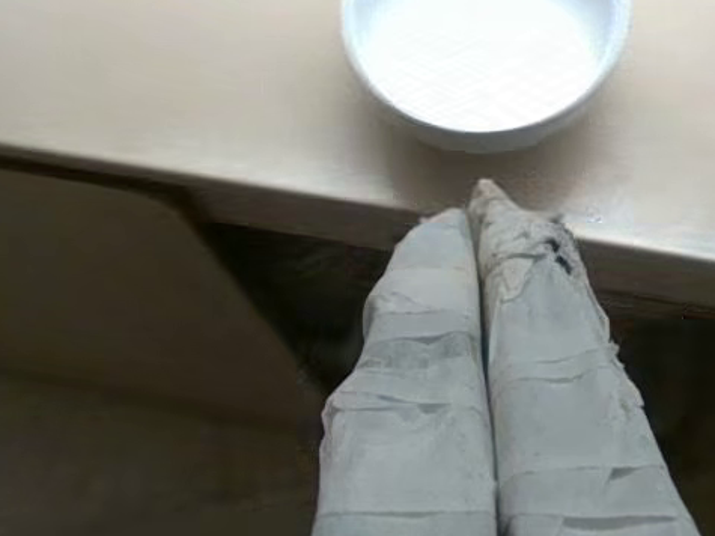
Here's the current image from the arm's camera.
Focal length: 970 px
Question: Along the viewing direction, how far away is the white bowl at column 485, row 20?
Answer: The camera is 44.3 cm from the white bowl at column 485, row 20.

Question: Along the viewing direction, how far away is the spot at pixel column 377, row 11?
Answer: The camera is 43.6 cm from the spot at pixel column 377, row 11.

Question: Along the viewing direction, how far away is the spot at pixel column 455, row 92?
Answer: The camera is 42.5 cm from the spot at pixel column 455, row 92.

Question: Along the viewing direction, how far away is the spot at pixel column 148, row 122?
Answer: The camera is 46.2 cm from the spot at pixel column 148, row 122.

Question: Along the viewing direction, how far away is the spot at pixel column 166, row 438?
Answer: The camera is 134.3 cm from the spot at pixel column 166, row 438.

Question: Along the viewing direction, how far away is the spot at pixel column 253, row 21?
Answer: The camera is 47.3 cm from the spot at pixel column 253, row 21.

